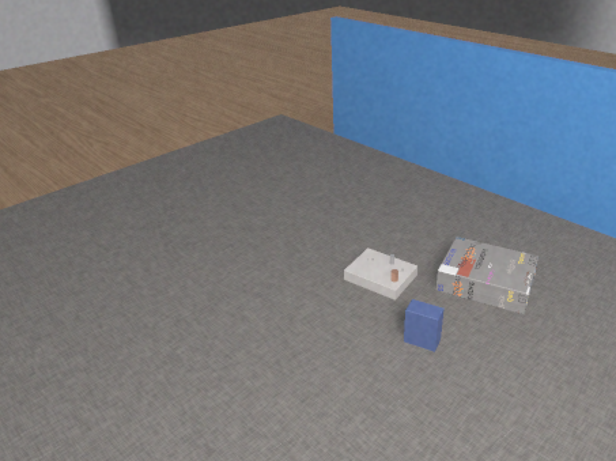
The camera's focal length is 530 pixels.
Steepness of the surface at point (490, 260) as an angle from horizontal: 0 degrees
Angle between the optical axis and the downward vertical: 57 degrees
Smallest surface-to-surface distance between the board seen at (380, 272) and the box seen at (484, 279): 3.4 cm
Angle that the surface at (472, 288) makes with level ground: 90 degrees
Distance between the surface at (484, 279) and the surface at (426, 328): 12.1 cm
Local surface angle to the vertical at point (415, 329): 0 degrees
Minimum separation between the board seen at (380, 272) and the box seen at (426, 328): 5.8 cm
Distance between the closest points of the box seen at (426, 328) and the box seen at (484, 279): 8.6 cm
